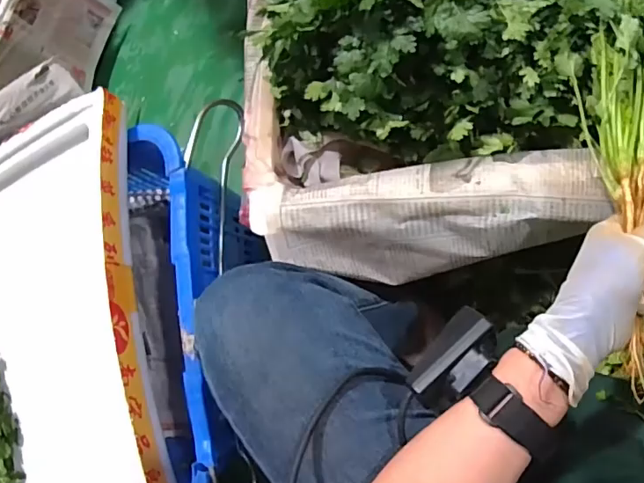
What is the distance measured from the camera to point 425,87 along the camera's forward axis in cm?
44.1

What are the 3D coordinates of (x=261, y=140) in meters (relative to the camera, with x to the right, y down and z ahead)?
(-0.063, -0.094, 0.513)

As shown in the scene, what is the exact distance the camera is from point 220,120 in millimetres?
969

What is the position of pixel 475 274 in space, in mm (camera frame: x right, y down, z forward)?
(195, 42, 671)

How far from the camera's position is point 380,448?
0.36m

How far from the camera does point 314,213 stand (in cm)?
49.0

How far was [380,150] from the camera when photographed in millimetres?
520

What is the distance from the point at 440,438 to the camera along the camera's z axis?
314mm

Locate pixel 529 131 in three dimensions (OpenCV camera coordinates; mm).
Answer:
(175, -100, 446)

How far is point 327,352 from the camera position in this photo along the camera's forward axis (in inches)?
14.42

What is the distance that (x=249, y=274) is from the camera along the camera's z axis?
0.38 meters

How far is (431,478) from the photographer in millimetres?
303
